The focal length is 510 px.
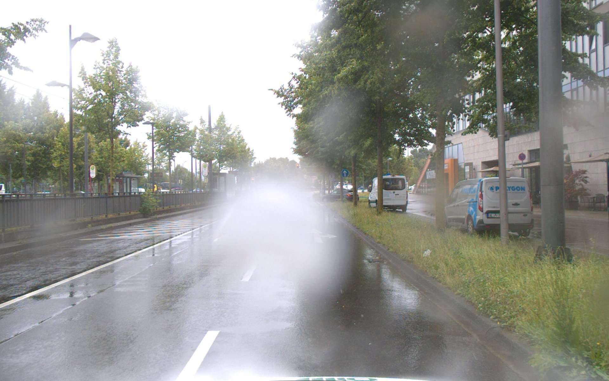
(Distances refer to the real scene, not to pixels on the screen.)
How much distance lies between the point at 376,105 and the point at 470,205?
8472 mm

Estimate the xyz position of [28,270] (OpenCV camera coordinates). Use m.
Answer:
(-7.94, 2.23, 14.46)

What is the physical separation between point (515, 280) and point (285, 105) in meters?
17.1

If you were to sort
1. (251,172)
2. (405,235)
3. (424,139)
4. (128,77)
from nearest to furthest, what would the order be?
(405,235) < (424,139) < (128,77) < (251,172)

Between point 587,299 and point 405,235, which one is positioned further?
point 405,235

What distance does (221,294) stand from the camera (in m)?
7.29

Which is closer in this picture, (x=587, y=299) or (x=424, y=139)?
(x=587, y=299)

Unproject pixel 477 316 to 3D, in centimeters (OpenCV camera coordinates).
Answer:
(200, 146, 610)

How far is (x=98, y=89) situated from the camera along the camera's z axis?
2097 centimetres

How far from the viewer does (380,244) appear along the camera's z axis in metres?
13.7

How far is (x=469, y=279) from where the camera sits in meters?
7.13

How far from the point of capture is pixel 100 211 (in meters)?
19.7

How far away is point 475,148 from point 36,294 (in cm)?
4545

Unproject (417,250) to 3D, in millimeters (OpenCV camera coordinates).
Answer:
(2188, 1211, 10327)

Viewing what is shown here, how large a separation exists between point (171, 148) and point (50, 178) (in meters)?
47.6

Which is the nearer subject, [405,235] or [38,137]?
[405,235]

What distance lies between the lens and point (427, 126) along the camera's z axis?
24.3 metres

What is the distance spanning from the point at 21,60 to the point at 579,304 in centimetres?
1351

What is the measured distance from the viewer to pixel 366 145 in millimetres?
29508

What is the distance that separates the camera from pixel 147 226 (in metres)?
21.3

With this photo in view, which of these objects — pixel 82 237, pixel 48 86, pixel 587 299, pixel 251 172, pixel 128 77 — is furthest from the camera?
pixel 251 172

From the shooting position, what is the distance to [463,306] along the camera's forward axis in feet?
21.5

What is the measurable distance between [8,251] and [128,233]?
5.49 metres
